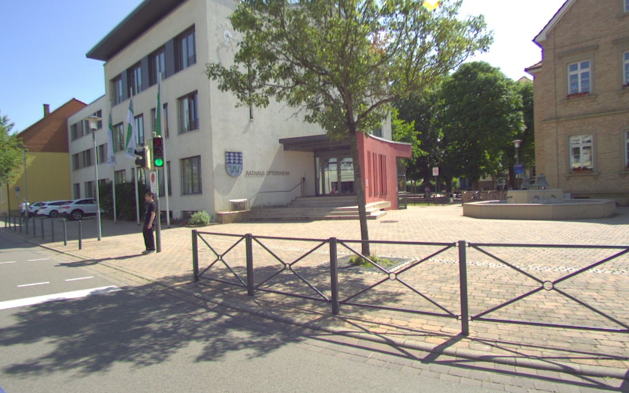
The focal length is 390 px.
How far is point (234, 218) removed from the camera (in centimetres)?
1893

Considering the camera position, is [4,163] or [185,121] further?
[4,163]

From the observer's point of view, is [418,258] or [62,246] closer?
[418,258]

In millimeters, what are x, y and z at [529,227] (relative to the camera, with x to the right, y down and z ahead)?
(6858, 970, 12688)

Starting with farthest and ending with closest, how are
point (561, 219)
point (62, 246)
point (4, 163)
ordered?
point (4, 163)
point (561, 219)
point (62, 246)

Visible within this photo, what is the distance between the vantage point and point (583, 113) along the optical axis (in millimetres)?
22328

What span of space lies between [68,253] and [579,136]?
25.6 m

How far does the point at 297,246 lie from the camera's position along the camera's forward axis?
10.9 m

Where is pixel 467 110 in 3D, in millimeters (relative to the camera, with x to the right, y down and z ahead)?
(15017, -8146, 38647)

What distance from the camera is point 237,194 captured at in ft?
64.6

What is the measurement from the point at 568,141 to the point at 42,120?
49.8 meters

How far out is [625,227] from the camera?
11730mm

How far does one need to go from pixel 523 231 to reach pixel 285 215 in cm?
1060

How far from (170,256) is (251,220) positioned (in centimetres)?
974

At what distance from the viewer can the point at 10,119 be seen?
40027mm

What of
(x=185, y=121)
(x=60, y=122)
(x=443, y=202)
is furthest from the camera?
(x=60, y=122)

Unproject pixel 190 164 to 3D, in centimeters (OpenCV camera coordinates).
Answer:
(-817, -208, 2525)

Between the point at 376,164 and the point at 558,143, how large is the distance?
34.5 feet

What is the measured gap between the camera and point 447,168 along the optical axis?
4177 cm

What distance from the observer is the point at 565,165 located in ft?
75.6

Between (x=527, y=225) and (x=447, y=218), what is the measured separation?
3.90 m

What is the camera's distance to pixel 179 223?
1935cm

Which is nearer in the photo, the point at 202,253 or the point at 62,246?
the point at 202,253
